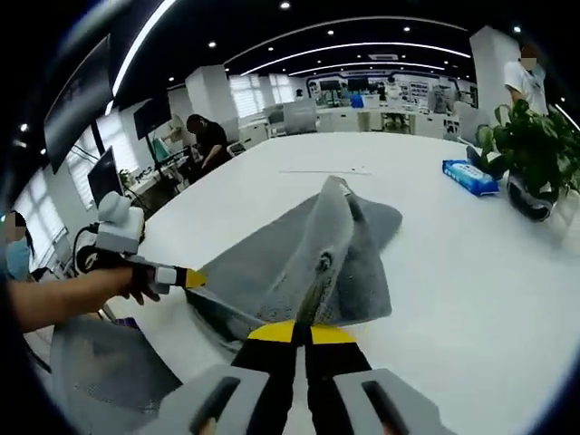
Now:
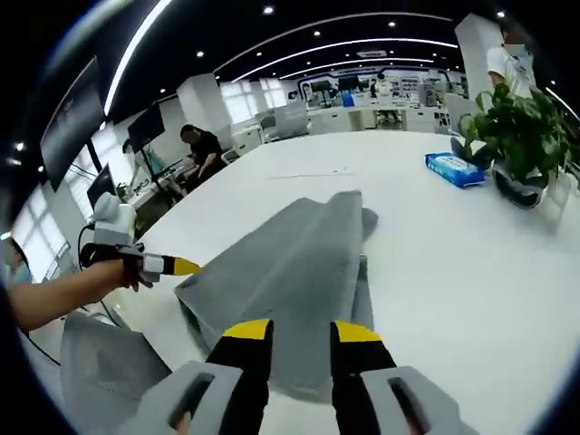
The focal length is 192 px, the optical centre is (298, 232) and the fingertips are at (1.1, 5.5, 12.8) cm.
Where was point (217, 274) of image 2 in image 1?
[226, 269]
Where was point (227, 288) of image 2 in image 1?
[239, 285]
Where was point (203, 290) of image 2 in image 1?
[211, 287]
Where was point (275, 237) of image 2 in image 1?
[290, 233]
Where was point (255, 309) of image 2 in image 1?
[269, 308]
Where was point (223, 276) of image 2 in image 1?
[234, 275]
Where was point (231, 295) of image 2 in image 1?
[243, 293]
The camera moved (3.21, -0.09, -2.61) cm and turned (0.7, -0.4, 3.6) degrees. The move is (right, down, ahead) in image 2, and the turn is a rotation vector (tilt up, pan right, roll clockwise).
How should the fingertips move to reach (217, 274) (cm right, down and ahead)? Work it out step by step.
In image 1: (226, 269)
Lens distortion: too large to triangulate
Depth ≈ 30.2 cm
Right of the camera ≈ -13.9 cm
Down from the camera ≈ 7.1 cm
From the fingertips = (right, down, depth) - fingertips = (-13.9, 7.1, 30.2) - (1.1, 5.5, 12.8) = (-15.0, 1.6, 17.4) cm
Would closing now pinch that exact spot? no
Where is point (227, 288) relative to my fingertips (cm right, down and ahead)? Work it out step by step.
In image 1: (239, 285)
Lens distortion: too large to triangulate
Depth ≈ 26.9 cm
Right of the camera ≈ -10.7 cm
Down from the camera ≈ 8.6 cm
From the fingertips = (right, down, depth) - fingertips = (-10.7, 8.6, 26.9) - (1.1, 5.5, 12.8) = (-11.8, 3.1, 14.1) cm
Would closing now pinch that exact spot? no
